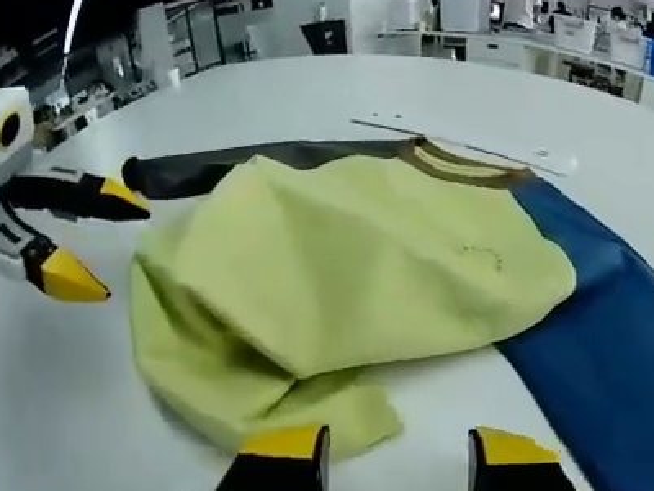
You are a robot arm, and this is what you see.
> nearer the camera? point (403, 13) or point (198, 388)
point (198, 388)
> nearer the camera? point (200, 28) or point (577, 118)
point (577, 118)
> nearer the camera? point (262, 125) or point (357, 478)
point (357, 478)
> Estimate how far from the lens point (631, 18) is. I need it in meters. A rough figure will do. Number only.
2.86
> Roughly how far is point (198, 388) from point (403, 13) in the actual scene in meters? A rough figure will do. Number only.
2.72
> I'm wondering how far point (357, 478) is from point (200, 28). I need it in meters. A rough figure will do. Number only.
6.97
